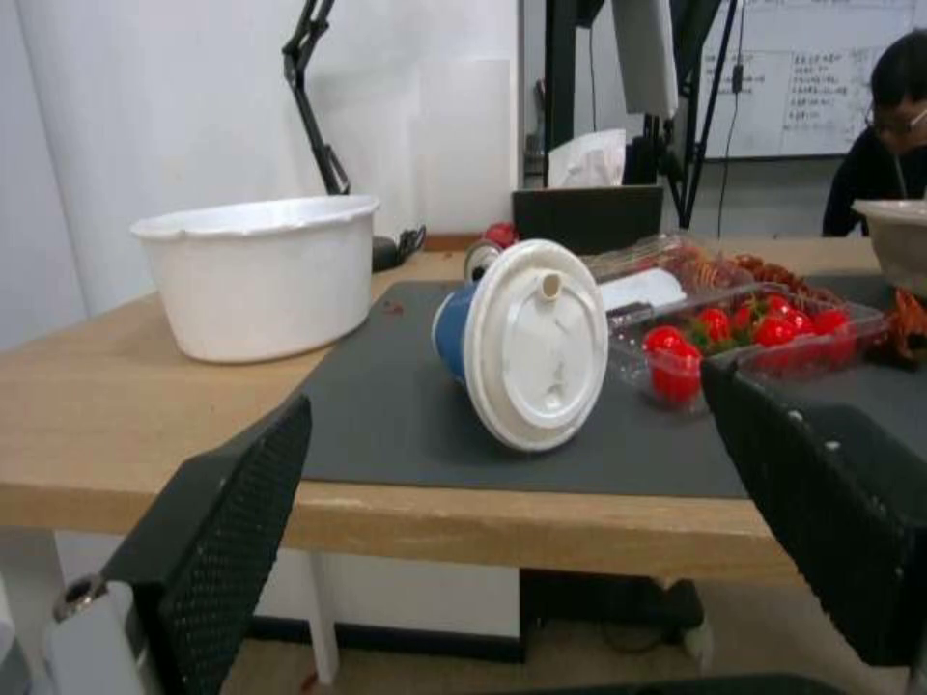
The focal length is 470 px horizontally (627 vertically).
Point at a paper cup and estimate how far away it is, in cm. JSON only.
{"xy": [520, 342], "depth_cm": 24.8}
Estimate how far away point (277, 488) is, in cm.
9.9
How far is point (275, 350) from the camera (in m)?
0.408
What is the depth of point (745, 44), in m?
2.276
